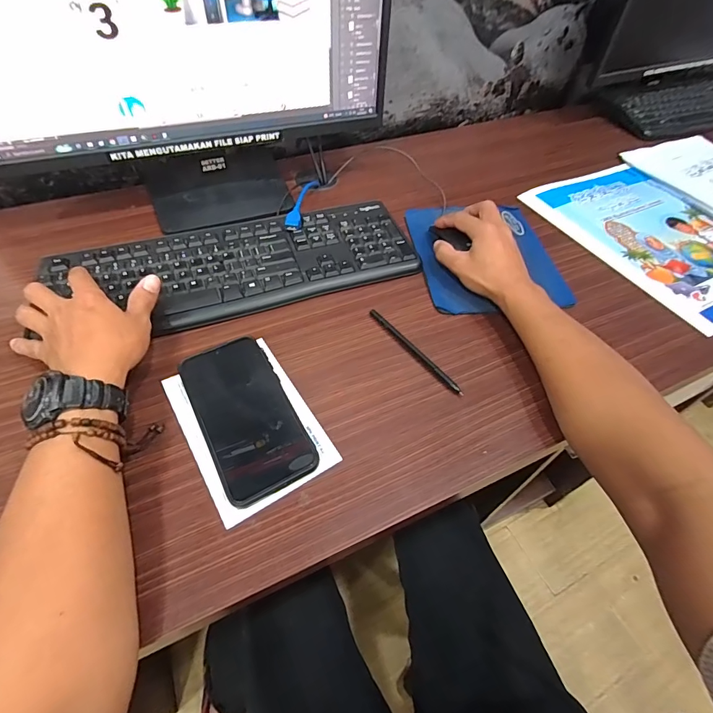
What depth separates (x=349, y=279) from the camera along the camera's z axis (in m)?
0.475

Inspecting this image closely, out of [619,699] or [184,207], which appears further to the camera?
[619,699]

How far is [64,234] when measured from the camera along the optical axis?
1.732 ft

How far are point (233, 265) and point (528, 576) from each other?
3.388 ft

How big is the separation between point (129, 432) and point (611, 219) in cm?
68.3

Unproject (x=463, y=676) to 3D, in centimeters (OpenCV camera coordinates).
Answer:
(12.3, 36.5, 45.0)

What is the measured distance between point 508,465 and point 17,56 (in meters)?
0.633

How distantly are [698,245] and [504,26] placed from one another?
0.504m

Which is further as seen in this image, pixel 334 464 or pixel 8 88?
pixel 8 88

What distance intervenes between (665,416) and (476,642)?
0.344 metres

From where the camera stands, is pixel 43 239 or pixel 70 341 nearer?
pixel 70 341

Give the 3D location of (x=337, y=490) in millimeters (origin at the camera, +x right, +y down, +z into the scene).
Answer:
(-16, 113, 332)

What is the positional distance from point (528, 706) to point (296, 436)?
398 mm

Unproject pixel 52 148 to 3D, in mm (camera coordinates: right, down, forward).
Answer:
(-358, -246, 466)

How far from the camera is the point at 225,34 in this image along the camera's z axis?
45.1 cm

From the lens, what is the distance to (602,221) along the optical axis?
0.582 meters

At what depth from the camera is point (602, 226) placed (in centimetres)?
57.6

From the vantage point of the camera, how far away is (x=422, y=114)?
29.64 inches

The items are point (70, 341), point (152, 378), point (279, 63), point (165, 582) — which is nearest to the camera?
point (165, 582)

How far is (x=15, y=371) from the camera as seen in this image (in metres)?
0.395

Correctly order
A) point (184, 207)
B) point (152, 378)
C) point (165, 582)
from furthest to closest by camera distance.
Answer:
point (184, 207)
point (152, 378)
point (165, 582)

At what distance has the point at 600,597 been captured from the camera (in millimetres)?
977

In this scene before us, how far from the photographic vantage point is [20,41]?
0.395 m
